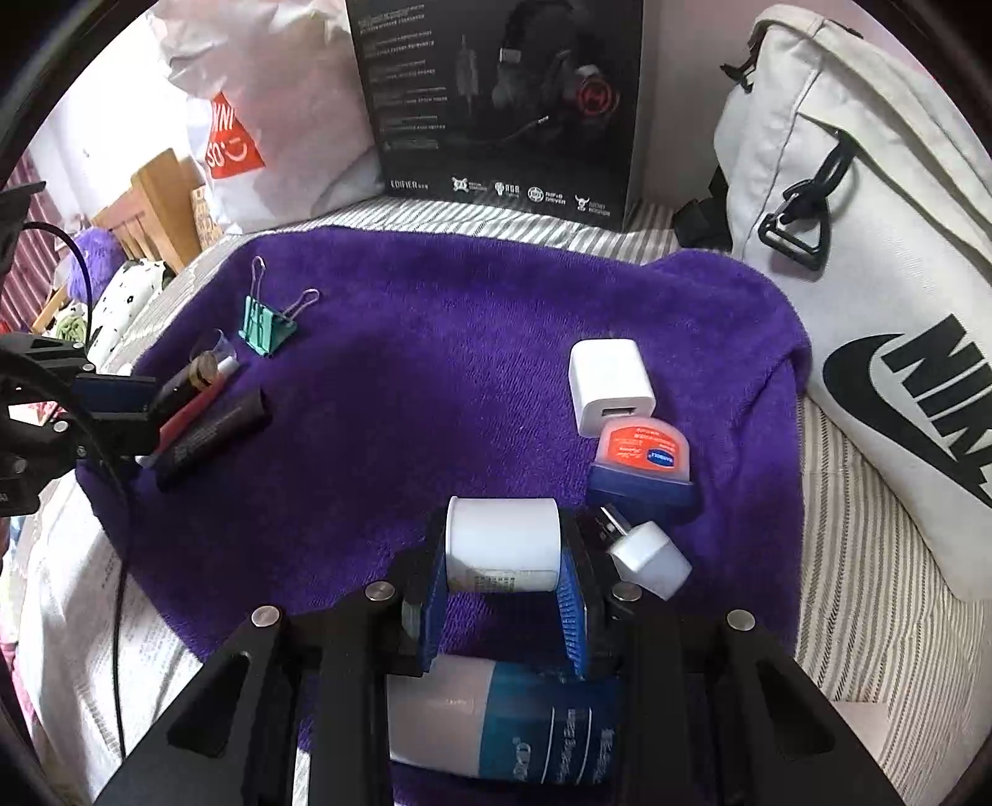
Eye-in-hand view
Q: Range to the white cylinder (centimeters)? Just the number.
A: 9.9
Q: Does the white cylinder stretch wider than 2cm? Write 1 for yes and 0 for no.
A: 1
